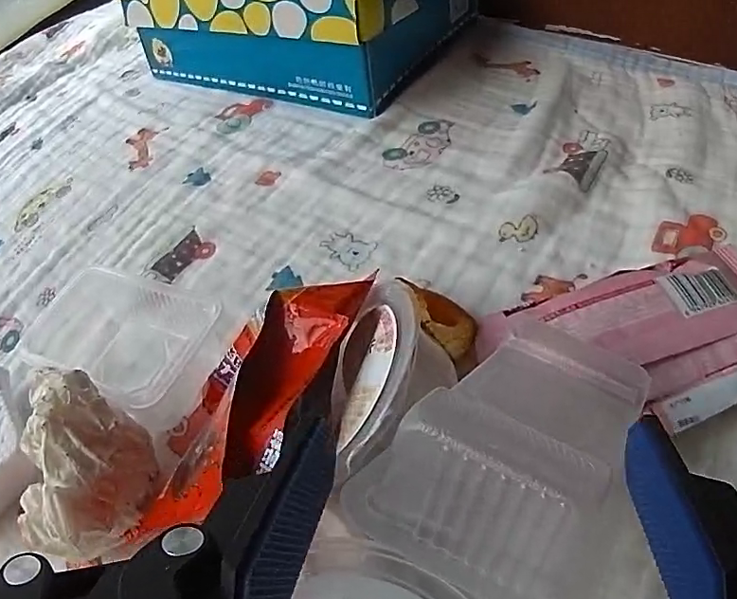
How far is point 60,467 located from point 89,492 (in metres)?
0.012

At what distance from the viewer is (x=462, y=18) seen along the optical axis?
1.263ft

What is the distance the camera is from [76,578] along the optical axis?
7.7cm

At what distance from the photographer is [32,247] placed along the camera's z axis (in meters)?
0.307

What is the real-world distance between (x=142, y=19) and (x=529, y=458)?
40.2cm

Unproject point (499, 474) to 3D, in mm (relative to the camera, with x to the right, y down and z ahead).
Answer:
(23, 32, 102)

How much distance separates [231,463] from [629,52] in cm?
38.3

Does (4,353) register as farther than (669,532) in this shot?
Yes

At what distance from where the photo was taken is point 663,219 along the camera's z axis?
24.8 cm

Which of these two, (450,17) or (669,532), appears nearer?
(669,532)

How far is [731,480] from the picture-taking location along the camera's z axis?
0.164 m

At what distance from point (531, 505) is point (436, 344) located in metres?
0.086

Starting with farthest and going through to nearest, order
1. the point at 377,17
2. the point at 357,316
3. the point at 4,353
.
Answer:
the point at 377,17, the point at 4,353, the point at 357,316

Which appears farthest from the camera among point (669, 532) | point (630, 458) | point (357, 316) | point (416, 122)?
point (416, 122)

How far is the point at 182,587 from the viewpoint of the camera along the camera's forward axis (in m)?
0.071

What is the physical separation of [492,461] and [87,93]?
1.533 feet

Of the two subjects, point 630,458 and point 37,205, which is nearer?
point 630,458

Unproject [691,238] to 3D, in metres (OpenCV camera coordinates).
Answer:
(0.147, -0.028, 0.237)

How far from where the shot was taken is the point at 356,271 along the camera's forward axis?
0.852 ft

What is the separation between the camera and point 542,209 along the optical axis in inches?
10.42

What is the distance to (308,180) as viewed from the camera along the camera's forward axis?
307 millimetres

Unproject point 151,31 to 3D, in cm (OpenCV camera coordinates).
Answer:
(-17.1, -19.4, 38.5)

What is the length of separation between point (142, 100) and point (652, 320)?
38.2 cm
